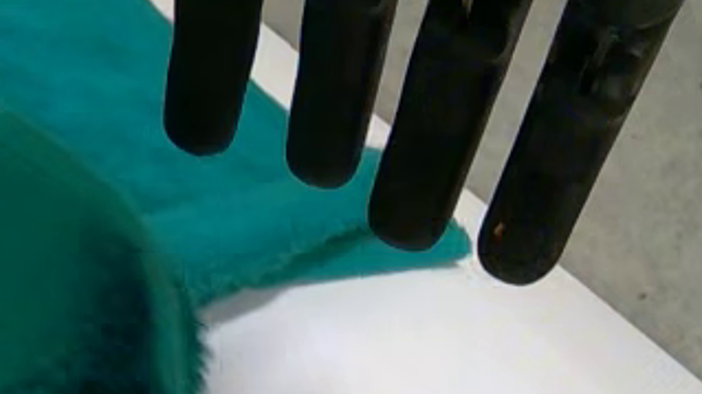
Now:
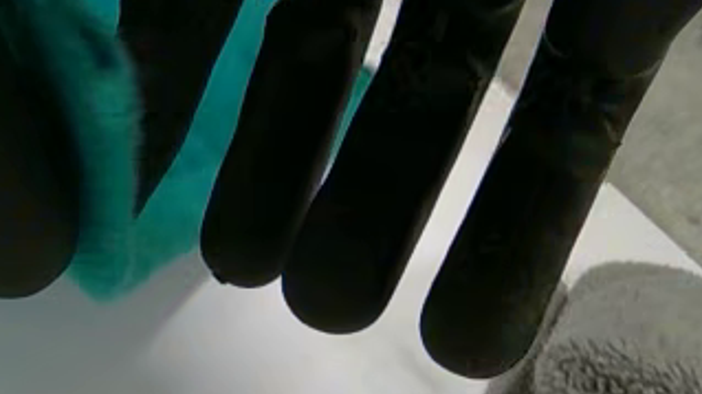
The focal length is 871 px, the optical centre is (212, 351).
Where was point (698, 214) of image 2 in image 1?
out of view
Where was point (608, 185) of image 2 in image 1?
[669, 358]
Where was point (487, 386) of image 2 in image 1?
out of view
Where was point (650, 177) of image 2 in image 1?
out of view
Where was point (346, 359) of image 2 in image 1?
out of view
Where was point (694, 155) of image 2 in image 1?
out of view
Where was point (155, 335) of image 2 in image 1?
out of view
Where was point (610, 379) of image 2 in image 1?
out of view
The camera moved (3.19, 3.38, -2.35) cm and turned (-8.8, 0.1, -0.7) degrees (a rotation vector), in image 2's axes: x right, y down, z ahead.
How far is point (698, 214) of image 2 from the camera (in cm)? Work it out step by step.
In image 1: out of view, so can't triangulate
Depth by eye ≈ 57.9 cm
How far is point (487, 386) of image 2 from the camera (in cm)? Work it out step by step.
In image 1: out of view, so can't triangulate
Depth by eye ≈ 30.2 cm
